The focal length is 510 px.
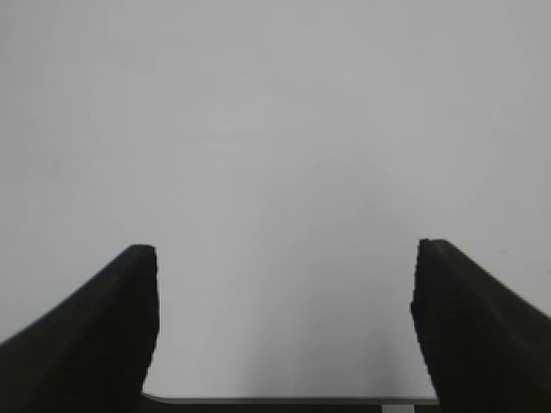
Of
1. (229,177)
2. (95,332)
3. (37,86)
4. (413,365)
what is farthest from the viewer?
(37,86)

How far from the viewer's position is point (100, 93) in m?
0.46

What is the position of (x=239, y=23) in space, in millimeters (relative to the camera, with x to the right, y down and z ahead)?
(-36, -185, 509)

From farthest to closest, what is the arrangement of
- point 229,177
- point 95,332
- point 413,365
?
point 229,177
point 413,365
point 95,332

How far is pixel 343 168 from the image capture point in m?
0.41

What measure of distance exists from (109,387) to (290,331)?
258 millimetres

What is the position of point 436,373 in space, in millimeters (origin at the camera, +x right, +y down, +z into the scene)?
(34, 35, 110)

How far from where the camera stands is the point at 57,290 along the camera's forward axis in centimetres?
36.2

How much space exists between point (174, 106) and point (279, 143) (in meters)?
0.10

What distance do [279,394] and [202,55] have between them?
313 mm

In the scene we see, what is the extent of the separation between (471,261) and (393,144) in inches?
13.12

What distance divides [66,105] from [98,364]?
41.0cm

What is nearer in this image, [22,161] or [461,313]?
[461,313]

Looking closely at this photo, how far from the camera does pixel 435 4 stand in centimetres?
52.3

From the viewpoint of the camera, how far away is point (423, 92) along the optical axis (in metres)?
0.46

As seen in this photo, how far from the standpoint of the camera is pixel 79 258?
37.5 centimetres

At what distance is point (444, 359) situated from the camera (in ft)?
0.34

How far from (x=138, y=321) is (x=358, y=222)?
0.962 ft

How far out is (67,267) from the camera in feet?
1.22

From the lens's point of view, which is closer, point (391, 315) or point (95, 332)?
point (95, 332)

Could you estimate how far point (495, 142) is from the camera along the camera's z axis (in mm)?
426

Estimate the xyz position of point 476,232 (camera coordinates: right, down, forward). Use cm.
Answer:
(15.0, 1.9, 38.2)

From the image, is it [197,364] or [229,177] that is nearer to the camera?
[197,364]
